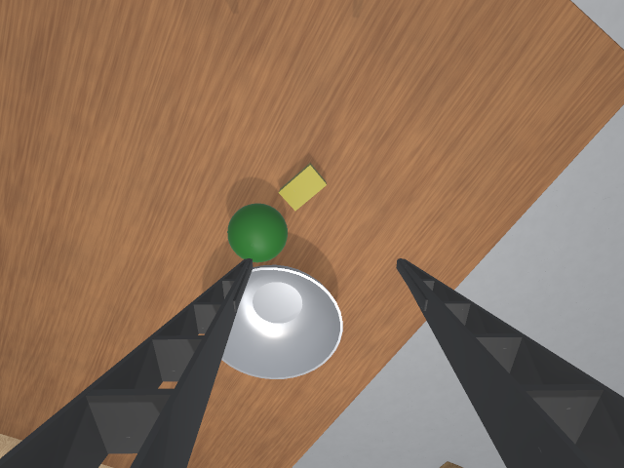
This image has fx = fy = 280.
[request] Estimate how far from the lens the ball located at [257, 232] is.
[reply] approx. 28.1 centimetres
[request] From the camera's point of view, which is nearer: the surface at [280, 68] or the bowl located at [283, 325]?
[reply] the surface at [280, 68]
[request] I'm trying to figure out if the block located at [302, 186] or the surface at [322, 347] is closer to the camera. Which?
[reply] the block located at [302, 186]
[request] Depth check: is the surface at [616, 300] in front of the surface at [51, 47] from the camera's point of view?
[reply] no
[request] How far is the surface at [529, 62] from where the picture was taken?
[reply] approx. 28.2 centimetres
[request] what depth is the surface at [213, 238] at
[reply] approx. 35.3 centimetres
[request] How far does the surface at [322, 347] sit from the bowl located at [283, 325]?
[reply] approx. 6.5 centimetres
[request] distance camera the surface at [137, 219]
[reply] approx. 34.3 centimetres
